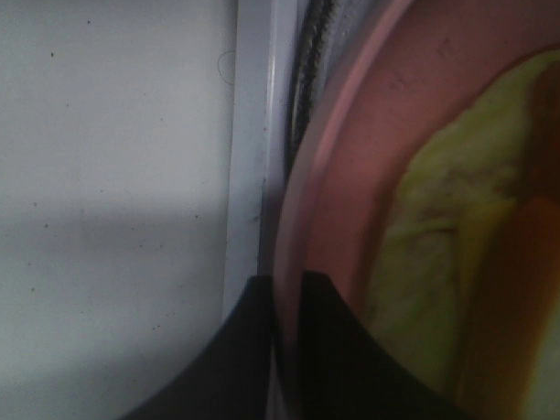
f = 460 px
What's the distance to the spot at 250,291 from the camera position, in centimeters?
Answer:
10.6
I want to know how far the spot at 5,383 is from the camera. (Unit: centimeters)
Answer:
15.6
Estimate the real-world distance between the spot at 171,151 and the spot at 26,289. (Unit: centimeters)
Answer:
6.7
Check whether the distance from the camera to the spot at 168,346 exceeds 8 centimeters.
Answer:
yes
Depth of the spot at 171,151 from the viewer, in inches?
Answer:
6.8
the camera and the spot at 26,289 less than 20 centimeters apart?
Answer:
yes
